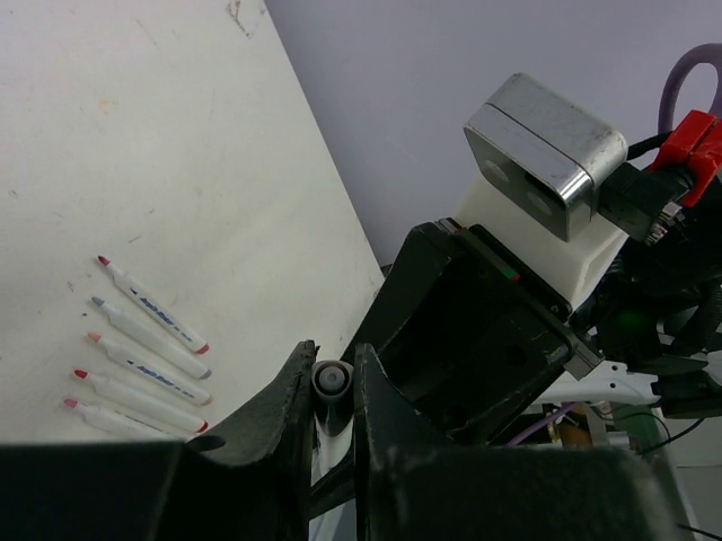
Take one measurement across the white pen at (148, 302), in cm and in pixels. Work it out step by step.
Physical span ≈ 11.3 cm
Edges: (98, 258), (204, 352)
Apparent span = √((204 - 98)² + (352 - 258)²) = 142 px
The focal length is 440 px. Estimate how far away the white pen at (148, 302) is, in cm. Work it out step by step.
Distance = focal length · physical span / apparent span = 440 · 11.3 / 142 = 35.0 cm
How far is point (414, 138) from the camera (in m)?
0.679
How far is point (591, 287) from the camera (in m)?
0.157
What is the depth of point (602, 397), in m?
0.489
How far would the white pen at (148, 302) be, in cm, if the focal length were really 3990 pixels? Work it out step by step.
Distance = focal length · physical span / apparent span = 3990 · 11.3 / 142 = 317.5 cm
